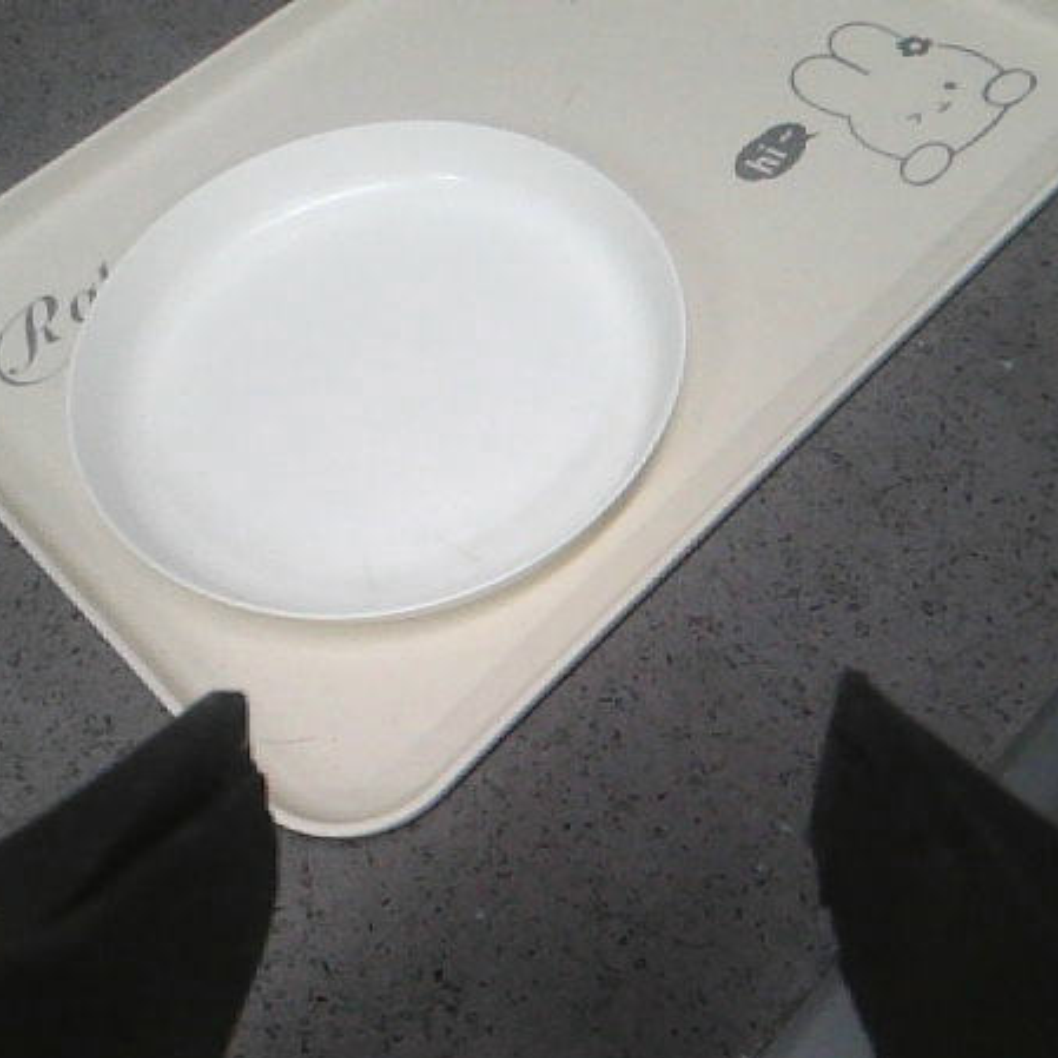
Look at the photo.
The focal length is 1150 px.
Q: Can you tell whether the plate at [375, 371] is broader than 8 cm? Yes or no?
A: Yes
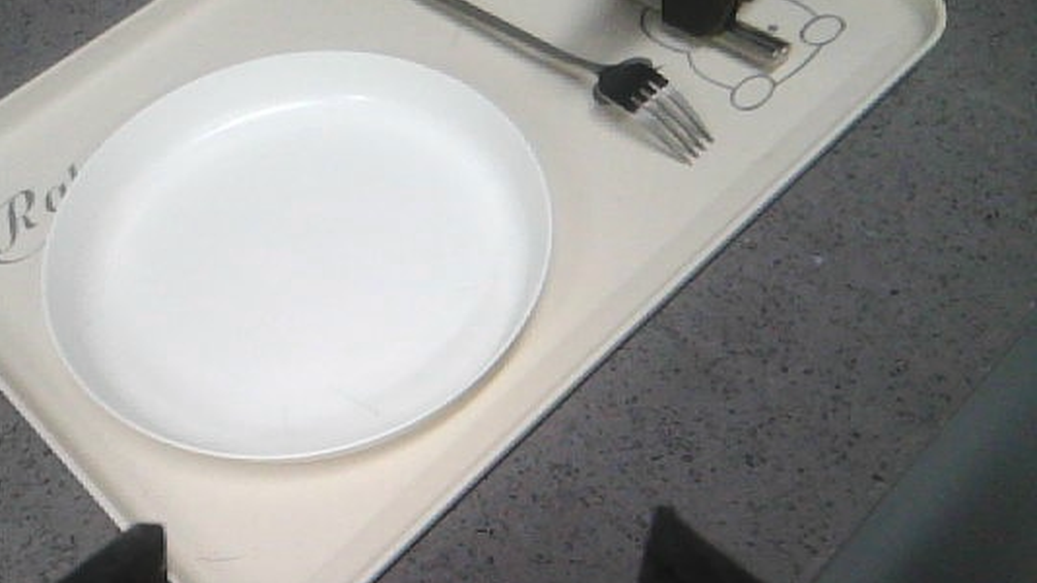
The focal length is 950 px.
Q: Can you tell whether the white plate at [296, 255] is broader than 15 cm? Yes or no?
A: Yes
